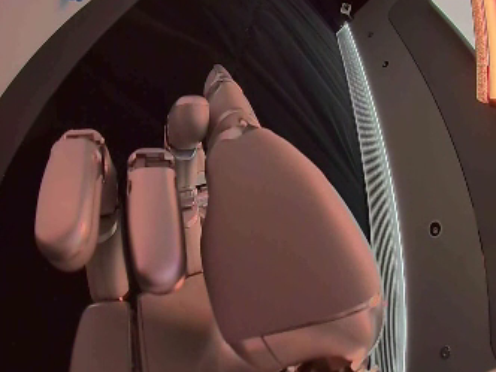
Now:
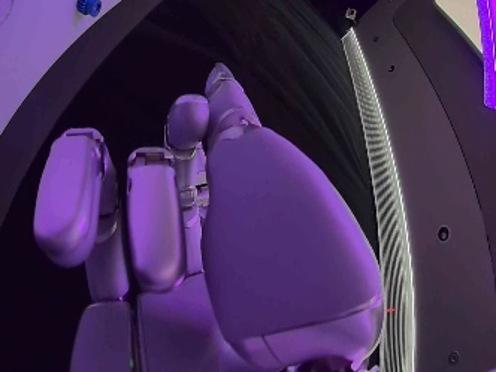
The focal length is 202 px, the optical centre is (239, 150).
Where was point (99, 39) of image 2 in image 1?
[86, 25]
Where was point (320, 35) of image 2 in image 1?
[314, 29]
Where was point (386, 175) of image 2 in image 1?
[378, 169]
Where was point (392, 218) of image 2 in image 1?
[383, 211]
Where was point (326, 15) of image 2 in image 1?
[321, 9]
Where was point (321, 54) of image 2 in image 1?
[315, 48]
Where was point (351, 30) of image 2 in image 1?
[346, 25]
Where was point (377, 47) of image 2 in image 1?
[371, 42]
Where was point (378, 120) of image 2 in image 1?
[371, 113]
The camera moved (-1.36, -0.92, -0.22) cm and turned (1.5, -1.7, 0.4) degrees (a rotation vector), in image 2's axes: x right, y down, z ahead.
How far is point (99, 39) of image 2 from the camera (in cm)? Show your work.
Match in image 1: (86, 25)
Lens distortion: too large to triangulate
Depth: about 23.6 cm
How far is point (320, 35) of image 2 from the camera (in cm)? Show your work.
Match in image 1: (314, 29)
Lens distortion: too large to triangulate
Depth: about 203.2 cm
